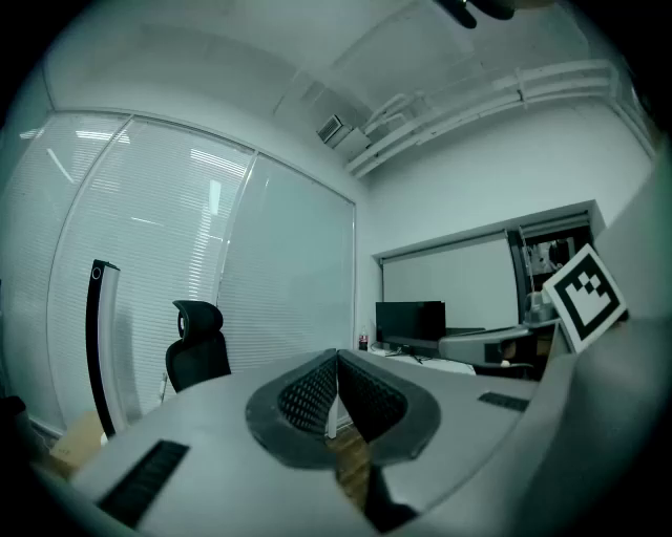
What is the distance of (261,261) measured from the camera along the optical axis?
1.065 m

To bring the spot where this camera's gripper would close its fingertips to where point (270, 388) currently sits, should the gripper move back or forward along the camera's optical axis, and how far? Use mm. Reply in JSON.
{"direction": "back", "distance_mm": 53}

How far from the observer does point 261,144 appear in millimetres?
1184

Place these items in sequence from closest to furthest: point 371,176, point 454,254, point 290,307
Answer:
point 290,307, point 454,254, point 371,176

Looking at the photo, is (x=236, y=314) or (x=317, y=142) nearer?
(x=236, y=314)

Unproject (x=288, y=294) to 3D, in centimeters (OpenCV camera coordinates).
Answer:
(-34.9, 18.4, 115.2)

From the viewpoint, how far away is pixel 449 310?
3.978 feet

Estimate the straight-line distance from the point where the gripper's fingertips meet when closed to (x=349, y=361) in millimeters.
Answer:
18

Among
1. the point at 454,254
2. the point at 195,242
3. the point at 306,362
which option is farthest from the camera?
the point at 454,254

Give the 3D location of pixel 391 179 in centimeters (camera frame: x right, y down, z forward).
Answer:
(72.7, -116.9, 183.7)

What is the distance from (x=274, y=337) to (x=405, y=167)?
7.475 ft

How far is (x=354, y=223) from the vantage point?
1.799 metres

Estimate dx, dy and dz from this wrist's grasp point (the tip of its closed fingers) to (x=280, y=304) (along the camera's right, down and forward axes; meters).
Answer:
(-0.399, 0.200, 0.990)

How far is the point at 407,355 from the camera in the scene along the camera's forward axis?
3.966ft

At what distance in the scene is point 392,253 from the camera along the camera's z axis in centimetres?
174.8

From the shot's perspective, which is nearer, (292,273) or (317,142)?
(292,273)

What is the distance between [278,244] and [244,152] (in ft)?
2.912

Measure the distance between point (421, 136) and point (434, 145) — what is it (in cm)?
29.7

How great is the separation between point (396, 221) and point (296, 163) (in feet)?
4.050

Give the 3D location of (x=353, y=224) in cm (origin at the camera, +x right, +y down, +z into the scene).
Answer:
(21.2, -51.8, 178.8)

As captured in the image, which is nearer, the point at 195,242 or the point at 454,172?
the point at 195,242

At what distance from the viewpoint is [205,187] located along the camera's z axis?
85.6cm

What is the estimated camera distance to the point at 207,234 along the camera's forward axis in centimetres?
85.1

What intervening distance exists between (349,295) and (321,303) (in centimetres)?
34.3

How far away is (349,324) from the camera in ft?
4.919

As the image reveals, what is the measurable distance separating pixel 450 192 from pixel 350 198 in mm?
1094

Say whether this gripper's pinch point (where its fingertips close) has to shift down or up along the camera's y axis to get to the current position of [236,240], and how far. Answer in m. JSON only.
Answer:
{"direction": "up", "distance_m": 0.250}
